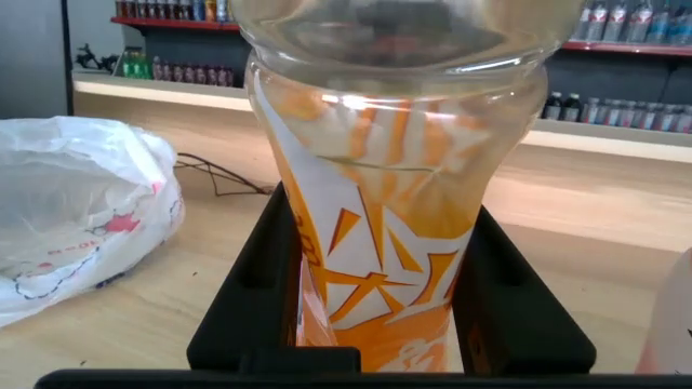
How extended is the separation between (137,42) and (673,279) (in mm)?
2622

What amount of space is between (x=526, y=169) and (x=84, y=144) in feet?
2.147

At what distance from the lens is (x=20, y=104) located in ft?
2.138

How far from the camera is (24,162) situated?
0.475 m

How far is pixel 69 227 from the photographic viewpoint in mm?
508

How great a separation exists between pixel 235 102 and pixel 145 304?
0.341 metres

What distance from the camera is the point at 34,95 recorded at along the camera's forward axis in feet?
2.125

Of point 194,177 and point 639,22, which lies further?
point 639,22

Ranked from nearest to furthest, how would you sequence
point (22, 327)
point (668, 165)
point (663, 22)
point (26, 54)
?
1. point (22, 327)
2. point (668, 165)
3. point (26, 54)
4. point (663, 22)

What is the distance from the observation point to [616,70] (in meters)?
1.615

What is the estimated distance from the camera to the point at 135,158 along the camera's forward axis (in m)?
0.507

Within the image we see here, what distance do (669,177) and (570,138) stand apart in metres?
0.177

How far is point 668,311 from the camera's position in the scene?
15.74 inches

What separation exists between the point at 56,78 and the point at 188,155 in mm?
258

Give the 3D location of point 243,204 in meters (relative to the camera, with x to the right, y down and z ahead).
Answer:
(-0.167, 0.010, 0.614)

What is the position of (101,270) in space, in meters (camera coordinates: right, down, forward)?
(-0.256, 0.076, 0.378)

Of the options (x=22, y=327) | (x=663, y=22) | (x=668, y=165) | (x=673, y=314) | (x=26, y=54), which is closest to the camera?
(x=22, y=327)

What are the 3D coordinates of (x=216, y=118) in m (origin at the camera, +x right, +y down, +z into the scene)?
(-0.246, -0.161, 0.702)

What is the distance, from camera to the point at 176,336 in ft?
1.094

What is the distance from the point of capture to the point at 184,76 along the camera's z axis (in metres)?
2.025

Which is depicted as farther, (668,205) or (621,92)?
(621,92)

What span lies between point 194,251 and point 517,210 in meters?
0.496

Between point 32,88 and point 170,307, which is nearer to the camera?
point 170,307
